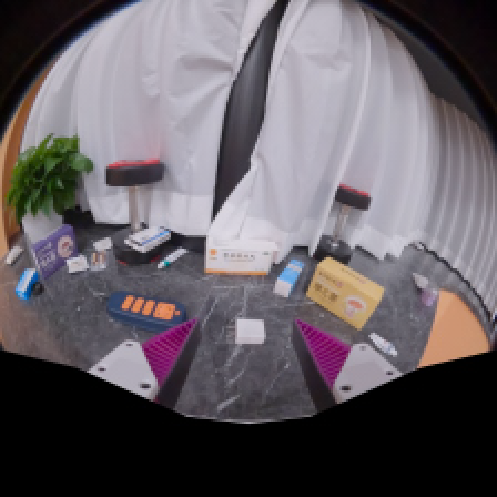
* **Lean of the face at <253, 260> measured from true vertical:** 2 degrees
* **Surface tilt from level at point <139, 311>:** 5 degrees
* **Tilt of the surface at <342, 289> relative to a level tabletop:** 89 degrees
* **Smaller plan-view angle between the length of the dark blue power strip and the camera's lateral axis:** 2 degrees
